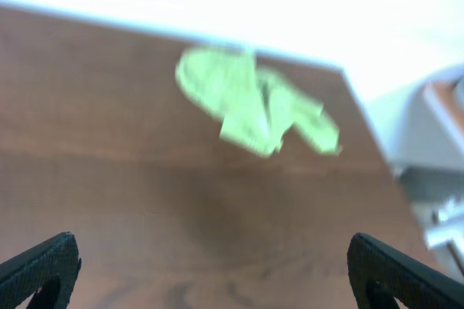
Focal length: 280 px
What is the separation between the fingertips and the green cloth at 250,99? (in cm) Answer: ~44.8 centimetres
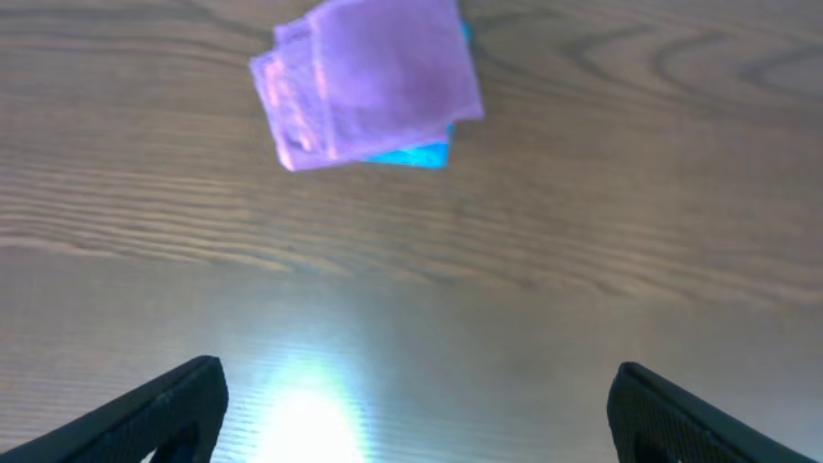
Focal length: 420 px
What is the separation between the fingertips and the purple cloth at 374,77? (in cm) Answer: ~28.1 centimetres
